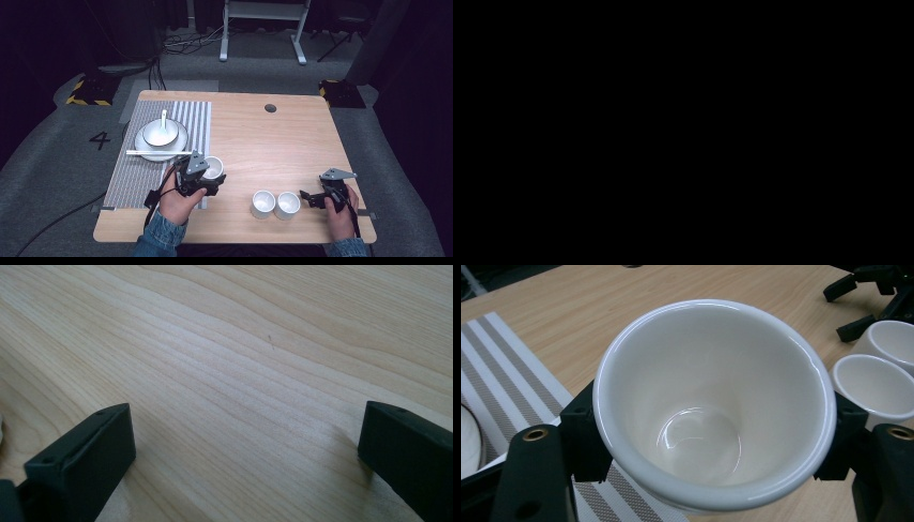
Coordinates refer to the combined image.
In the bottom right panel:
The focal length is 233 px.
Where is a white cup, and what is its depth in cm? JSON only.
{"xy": [712, 404], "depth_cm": 12.7}
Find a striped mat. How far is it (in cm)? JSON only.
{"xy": [509, 366], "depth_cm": 28.1}
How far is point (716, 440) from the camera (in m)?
0.120
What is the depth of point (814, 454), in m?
0.066
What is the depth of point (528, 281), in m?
0.399
